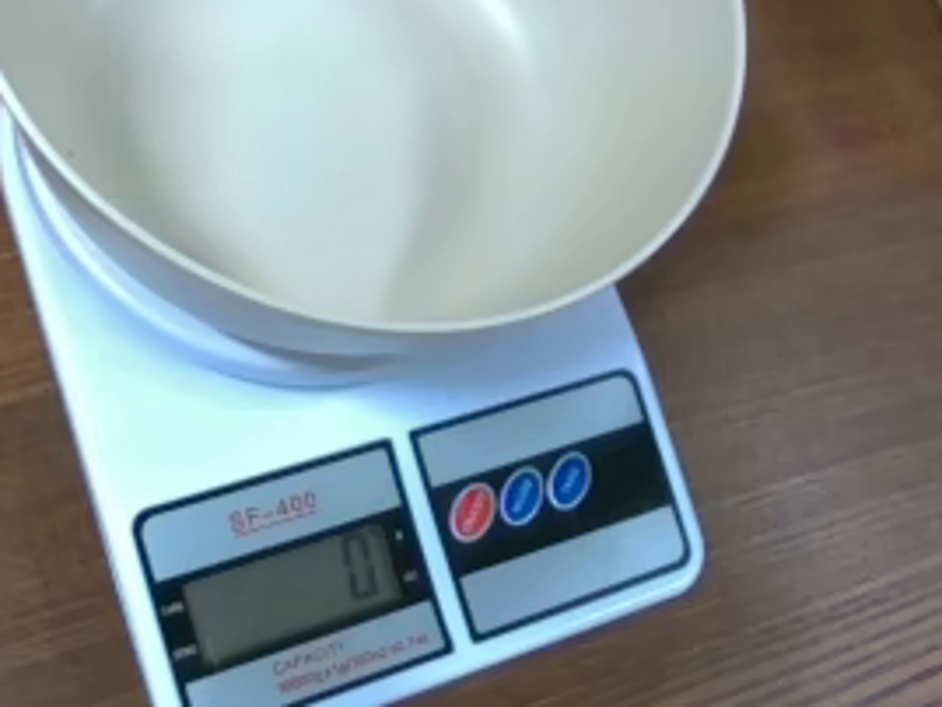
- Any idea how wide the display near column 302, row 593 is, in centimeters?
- 2.0 cm
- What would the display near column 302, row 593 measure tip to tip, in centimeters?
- 4.9 cm
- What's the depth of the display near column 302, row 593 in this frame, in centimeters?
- 27.4 cm
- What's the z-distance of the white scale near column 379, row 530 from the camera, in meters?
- 0.282 m
